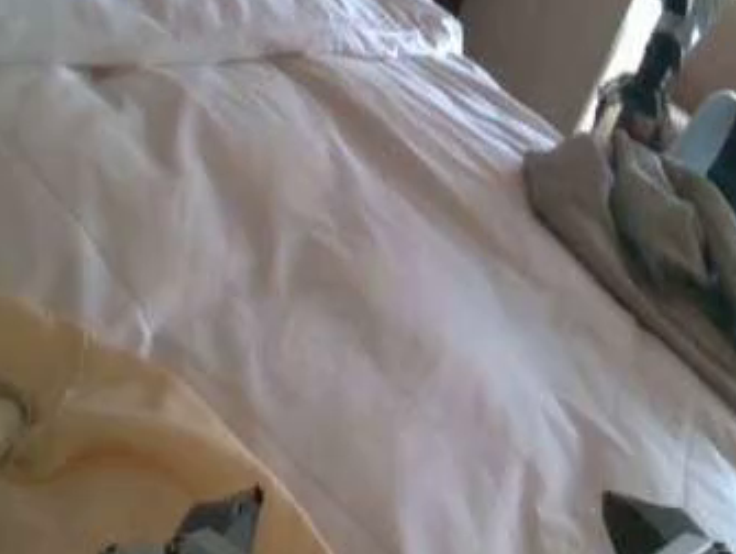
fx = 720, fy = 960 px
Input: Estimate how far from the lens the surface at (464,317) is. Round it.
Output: 27 in.
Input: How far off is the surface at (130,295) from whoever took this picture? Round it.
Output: 20 in.
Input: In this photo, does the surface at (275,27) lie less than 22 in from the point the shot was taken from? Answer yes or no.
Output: No.
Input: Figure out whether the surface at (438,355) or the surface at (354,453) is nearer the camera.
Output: The surface at (354,453).
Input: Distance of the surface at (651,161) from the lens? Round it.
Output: 44 in.
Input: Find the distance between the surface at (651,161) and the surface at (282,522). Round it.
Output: 35 in.
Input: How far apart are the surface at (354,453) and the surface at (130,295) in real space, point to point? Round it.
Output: 7 in.
